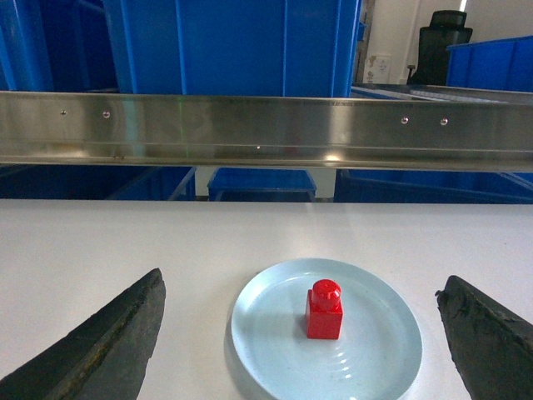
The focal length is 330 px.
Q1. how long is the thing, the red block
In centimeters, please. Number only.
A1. 5.9

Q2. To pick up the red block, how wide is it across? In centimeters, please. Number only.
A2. 3.4

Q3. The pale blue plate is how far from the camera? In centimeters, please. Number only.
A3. 32.8

